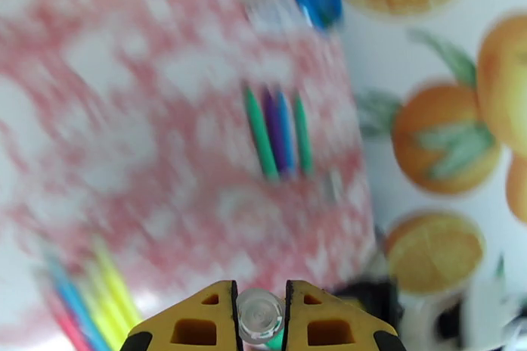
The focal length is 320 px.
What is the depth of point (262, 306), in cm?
7.9
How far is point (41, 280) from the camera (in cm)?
18.8
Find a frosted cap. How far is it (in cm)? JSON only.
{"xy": [261, 308], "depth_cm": 7.9}
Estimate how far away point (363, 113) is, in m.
0.72
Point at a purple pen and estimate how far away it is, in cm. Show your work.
Pixel: (270, 108)
Edge pixels: (266, 88), (283, 171)
Span in the image = sqrt((283 - 266)**2 + (171 - 88)**2) = 85 px
Real span ~ 11.3 cm
Depth = focal length * real span / span in the image = 320 * 11.3 / 85 = 42.5 cm
